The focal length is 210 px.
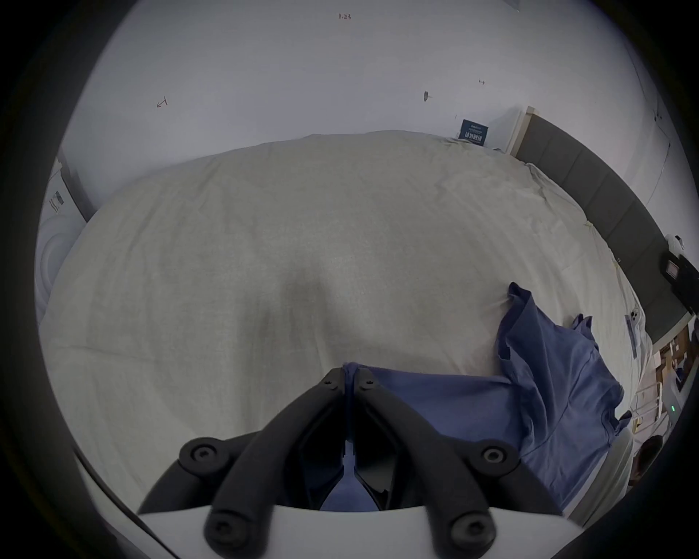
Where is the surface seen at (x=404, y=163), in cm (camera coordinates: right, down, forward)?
(13.6, -29.3, 45.5)

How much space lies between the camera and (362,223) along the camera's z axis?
0.302 metres

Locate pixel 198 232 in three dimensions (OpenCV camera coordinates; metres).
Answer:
(-0.250, -0.079, 0.277)

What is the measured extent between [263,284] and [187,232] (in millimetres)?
205

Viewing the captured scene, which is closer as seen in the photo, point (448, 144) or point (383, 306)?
point (383, 306)

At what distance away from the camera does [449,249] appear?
283 mm

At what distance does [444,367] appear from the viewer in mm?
187

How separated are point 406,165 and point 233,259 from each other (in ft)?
1.452

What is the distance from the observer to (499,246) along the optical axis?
0.300 m

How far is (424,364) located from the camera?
18.8cm

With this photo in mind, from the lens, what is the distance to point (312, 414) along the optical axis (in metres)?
0.067

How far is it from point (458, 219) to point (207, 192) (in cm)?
51.4

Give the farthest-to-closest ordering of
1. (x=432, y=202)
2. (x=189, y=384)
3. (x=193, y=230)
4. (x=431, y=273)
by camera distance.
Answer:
(x=432, y=202) → (x=193, y=230) → (x=431, y=273) → (x=189, y=384)

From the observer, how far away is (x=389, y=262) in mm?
260

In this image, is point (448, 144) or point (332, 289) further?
point (448, 144)

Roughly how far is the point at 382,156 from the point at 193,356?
22.26 inches

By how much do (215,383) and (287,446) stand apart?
16.7 cm

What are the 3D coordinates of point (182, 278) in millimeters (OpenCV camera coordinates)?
(-231, -3, 224)

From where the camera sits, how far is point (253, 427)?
0.142 m

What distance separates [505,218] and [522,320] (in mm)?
276

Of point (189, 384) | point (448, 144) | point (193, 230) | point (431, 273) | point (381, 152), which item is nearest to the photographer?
point (189, 384)

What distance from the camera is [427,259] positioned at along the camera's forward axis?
268 mm

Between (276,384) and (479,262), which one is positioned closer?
(276,384)
